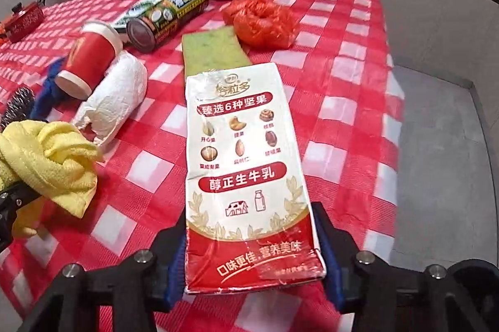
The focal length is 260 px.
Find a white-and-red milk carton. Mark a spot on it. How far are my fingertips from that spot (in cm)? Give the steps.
Where the fingertips would meet: at (254, 212), depth ≈ 12.9 cm
White-and-red milk carton: at (246, 172), depth ≈ 10.1 cm
Ahead = object depth - fingertip depth = 10.1 - 12.9 = -2.8 cm
Right of the fingertips ≈ -0.3 cm
Down from the fingertips ≈ -2.5 cm
Total distance = sqrt(ahead^2 + right^2 + down^2) = sqrt((-2.8)^2 + (-0.3)^2 + (-2.5)^2) = 3.8 cm
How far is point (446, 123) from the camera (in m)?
1.226
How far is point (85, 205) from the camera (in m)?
0.152
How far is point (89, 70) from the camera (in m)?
0.239
